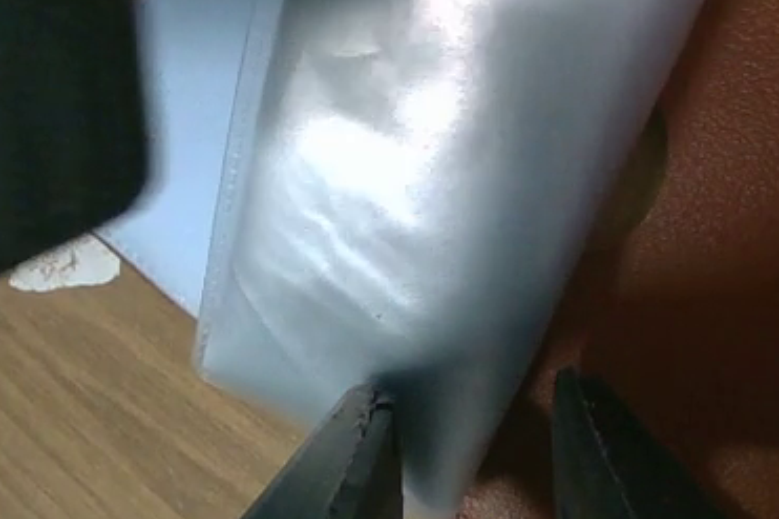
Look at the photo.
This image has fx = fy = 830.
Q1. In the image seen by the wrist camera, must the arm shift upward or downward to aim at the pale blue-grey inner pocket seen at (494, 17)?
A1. up

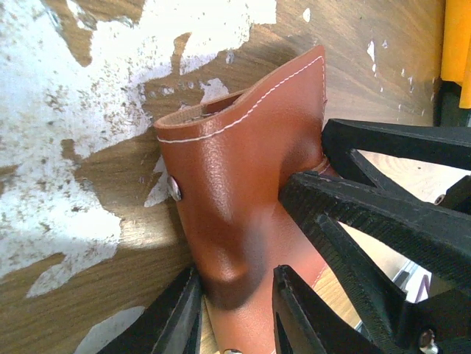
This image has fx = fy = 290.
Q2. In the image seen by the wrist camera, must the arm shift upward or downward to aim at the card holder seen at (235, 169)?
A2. up

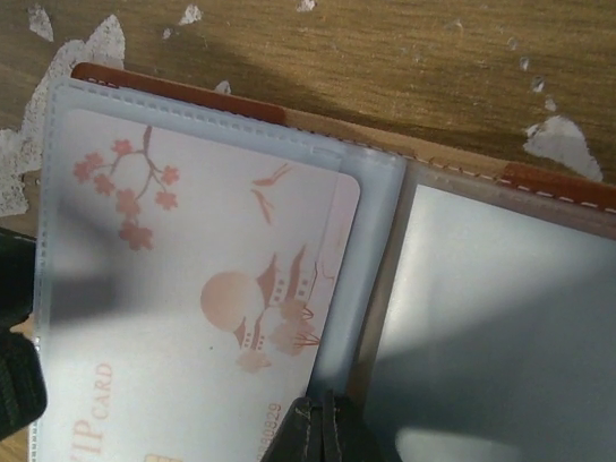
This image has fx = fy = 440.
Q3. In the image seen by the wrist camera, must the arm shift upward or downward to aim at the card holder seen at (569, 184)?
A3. up

